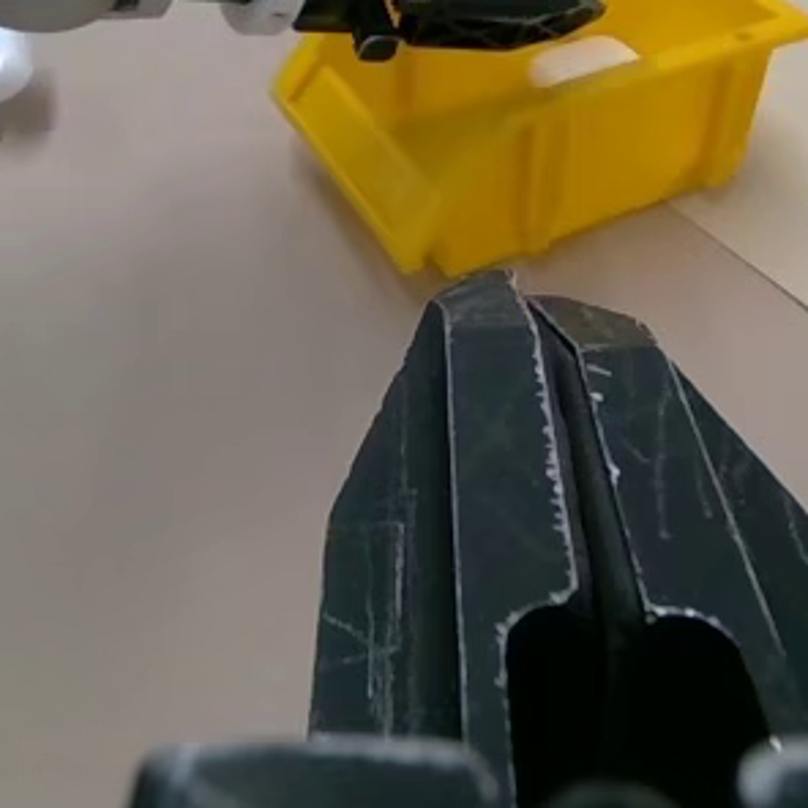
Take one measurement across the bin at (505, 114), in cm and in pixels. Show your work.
Real size ≈ 17.9 cm
Edge pixels: (332, 186), (784, 0)
Size in pixels = √((784 − 332)² + (186 − 0)²) = 489 px
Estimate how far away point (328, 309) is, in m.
0.381
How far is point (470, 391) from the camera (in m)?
0.071
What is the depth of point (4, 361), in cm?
36.4
